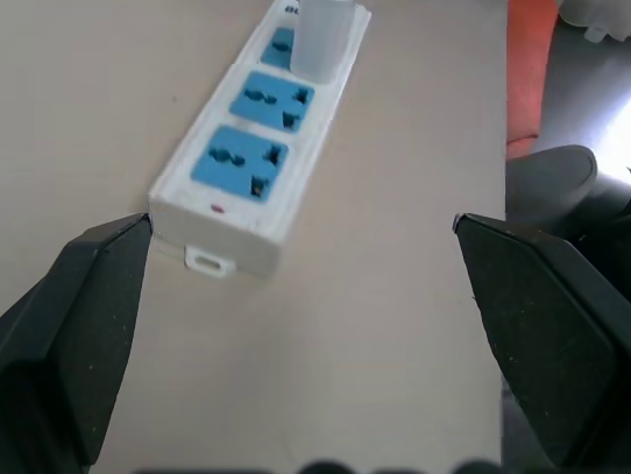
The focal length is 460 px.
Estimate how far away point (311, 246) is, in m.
0.211
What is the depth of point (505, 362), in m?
0.083
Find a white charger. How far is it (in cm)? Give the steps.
Pixel: (326, 19)
Edges: (299, 12), (350, 24)
Span in the image = √((350 - 299)² + (24 - 12)²) = 52 px
True span ≈ 2.4 cm
Distance = focal length × true span / span in the image = 460 × 2.4 / 52 = 21.2 cm
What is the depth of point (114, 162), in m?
0.225
